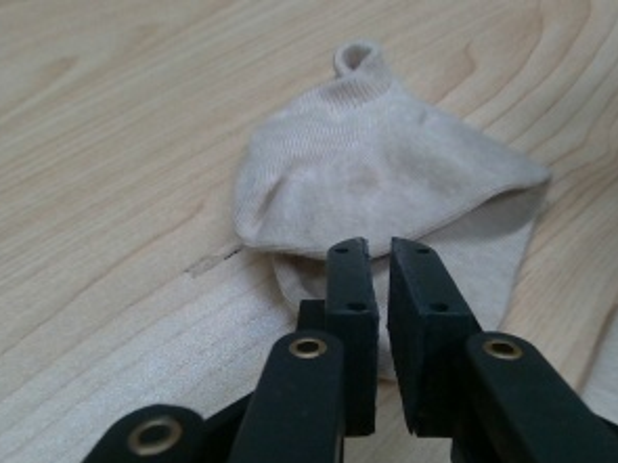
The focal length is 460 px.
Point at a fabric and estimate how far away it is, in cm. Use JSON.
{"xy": [367, 166], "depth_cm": 12.6}
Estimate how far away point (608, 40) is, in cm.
20.5
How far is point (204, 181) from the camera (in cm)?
15.2
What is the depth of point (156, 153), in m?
0.158
